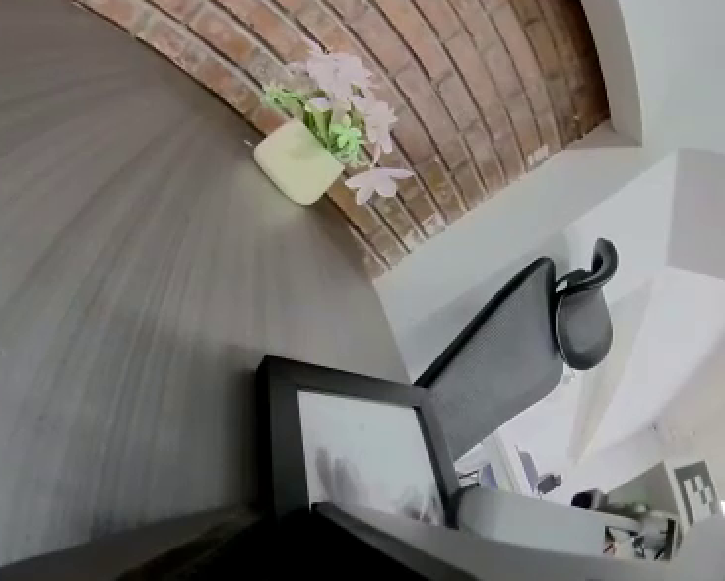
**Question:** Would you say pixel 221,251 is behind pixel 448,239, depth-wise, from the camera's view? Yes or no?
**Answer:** no

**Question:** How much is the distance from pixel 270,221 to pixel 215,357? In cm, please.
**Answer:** 19.0

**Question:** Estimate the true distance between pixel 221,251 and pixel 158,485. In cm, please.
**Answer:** 14.4

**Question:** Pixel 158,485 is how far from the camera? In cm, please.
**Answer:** 6.3

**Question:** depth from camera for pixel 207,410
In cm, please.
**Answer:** 9.8

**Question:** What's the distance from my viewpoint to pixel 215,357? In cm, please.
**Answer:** 11.9

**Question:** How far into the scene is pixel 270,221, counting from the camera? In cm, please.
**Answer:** 28.0

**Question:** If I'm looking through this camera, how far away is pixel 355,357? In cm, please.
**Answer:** 25.5

